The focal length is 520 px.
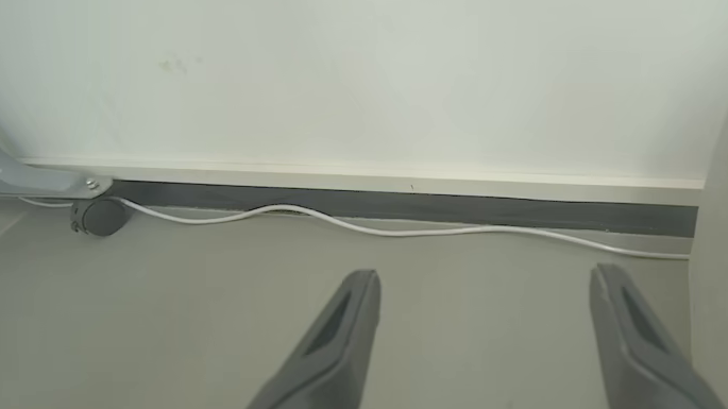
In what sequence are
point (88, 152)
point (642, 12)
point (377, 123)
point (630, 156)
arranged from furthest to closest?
point (88, 152) > point (377, 123) > point (630, 156) > point (642, 12)

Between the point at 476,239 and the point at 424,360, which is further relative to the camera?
the point at 476,239

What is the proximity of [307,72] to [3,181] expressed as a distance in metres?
0.538

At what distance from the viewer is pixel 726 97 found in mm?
431

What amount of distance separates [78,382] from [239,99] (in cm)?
36.2

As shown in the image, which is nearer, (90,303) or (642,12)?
(642,12)

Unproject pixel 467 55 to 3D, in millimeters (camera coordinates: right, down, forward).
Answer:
(101, -148, 514)

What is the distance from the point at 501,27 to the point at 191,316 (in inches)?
18.71

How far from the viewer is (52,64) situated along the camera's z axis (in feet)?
2.474

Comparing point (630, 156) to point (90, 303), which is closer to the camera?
point (630, 156)

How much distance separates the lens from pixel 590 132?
512 millimetres

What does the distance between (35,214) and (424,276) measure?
0.683 metres

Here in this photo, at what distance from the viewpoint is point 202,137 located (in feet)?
2.457

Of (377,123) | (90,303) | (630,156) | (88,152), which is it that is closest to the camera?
(630,156)

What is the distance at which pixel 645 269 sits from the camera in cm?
52.5

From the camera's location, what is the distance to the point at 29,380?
646 mm

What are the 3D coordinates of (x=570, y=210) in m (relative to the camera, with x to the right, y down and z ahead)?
(0.239, 0.006, 0.579)

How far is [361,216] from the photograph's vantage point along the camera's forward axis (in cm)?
71.3

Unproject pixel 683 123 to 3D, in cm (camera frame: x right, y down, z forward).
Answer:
(31.1, -8.2, 46.4)

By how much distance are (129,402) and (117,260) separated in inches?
10.13

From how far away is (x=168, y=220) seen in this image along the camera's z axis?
832mm

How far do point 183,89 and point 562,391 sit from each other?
1.841 ft

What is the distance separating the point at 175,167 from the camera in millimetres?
801
